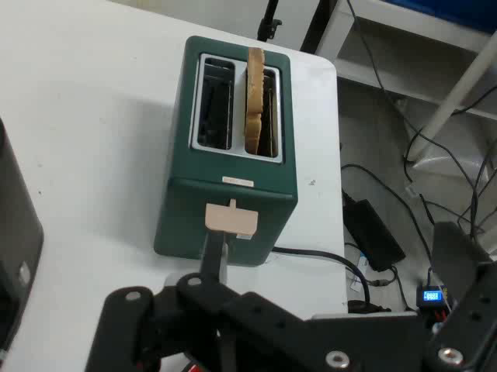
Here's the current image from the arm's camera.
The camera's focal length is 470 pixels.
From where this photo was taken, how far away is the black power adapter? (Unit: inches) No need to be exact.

51 inches

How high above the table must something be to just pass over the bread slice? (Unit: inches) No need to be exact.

8 inches

